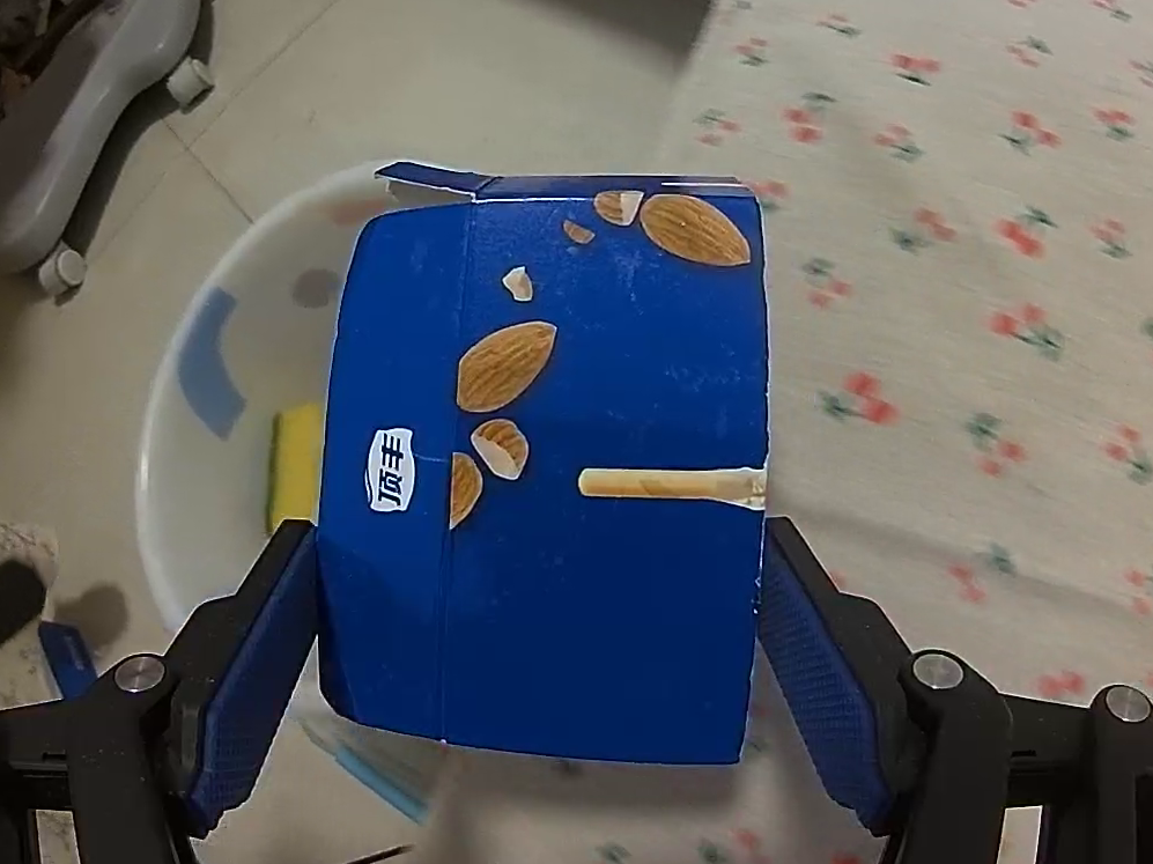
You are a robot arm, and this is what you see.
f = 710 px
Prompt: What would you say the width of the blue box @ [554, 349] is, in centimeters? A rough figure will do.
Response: roughly 7 cm

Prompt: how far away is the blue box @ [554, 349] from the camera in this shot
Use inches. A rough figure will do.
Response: 4 in from the camera.

